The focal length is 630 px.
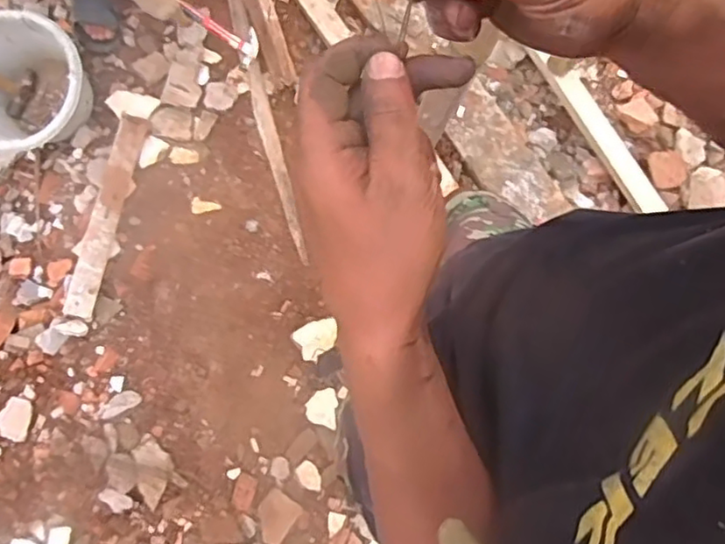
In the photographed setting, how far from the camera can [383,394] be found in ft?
0.969

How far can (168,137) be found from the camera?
57.57 inches

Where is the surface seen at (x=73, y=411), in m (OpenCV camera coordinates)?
(-0.601, 0.289, 1.306)

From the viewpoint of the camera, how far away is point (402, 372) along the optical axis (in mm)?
292

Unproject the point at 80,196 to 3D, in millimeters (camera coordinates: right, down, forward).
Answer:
(-650, -174, 1421)

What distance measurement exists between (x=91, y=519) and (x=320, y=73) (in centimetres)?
126.7

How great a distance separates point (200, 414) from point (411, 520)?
3.689ft

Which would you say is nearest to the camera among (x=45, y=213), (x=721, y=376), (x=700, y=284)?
(x=721, y=376)

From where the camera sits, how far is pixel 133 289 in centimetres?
139.9

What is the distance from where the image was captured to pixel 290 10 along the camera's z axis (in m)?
1.583

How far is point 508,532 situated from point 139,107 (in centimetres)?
138.7

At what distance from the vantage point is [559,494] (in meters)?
0.283

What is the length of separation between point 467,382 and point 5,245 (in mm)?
1359

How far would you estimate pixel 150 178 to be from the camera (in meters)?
1.438

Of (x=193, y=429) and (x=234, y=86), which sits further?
(x=234, y=86)

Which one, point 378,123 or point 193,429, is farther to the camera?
point 193,429

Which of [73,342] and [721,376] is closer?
[721,376]

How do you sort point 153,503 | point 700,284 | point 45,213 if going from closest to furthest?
point 700,284
point 153,503
point 45,213

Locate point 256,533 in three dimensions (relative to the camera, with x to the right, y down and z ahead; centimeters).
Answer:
(-21.9, 53.5, 132.7)

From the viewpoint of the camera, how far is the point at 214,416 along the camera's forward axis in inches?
53.76

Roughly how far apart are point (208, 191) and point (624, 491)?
1.334 metres

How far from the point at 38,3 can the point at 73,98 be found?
354mm

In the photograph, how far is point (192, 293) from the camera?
1411mm
